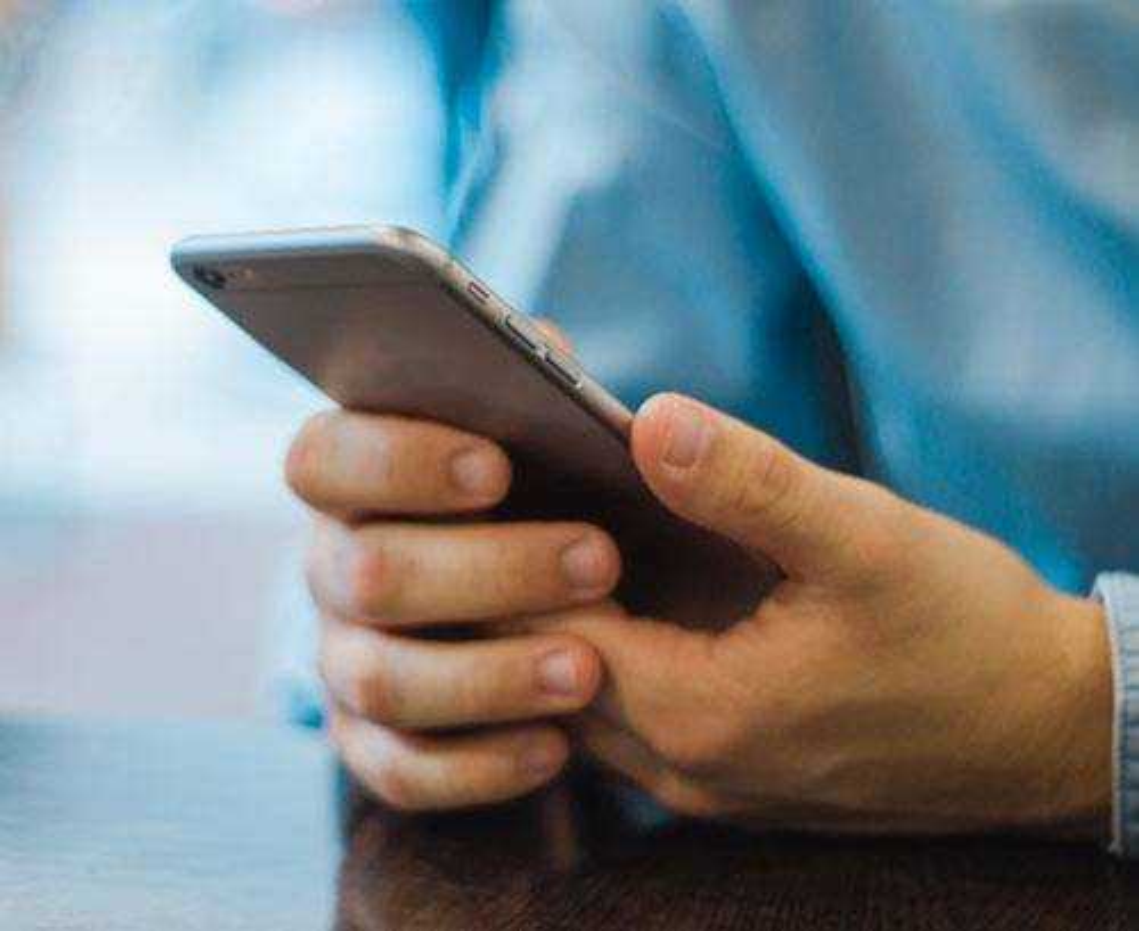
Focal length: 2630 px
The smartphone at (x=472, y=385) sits 45cm from the camera.
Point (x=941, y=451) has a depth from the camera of 59cm.
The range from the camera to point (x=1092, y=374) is 57cm.
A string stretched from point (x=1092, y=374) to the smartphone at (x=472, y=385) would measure 17cm.
